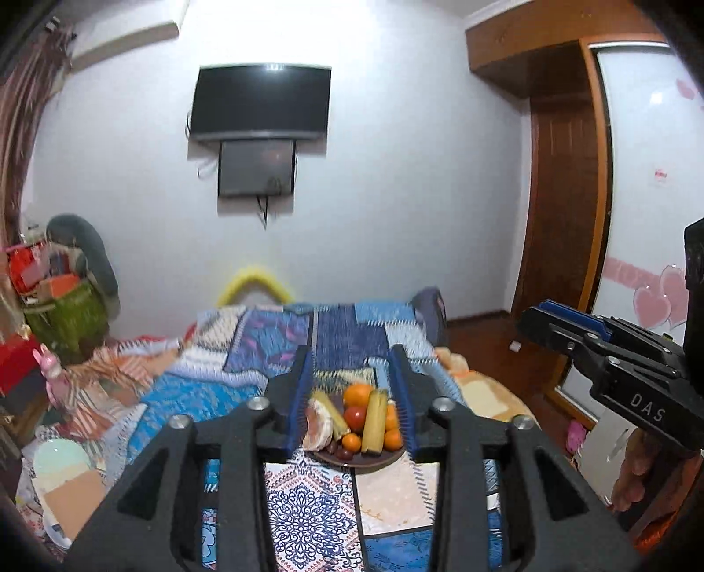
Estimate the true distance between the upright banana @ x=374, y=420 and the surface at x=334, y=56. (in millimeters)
~1697 millimeters
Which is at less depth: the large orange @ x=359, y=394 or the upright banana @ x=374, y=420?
the upright banana
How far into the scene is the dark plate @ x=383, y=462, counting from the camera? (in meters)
~0.342 meters
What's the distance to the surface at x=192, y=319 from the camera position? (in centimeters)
~135.8 centimeters
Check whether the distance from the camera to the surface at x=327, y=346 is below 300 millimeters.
no
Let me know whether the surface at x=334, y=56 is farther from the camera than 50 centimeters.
yes
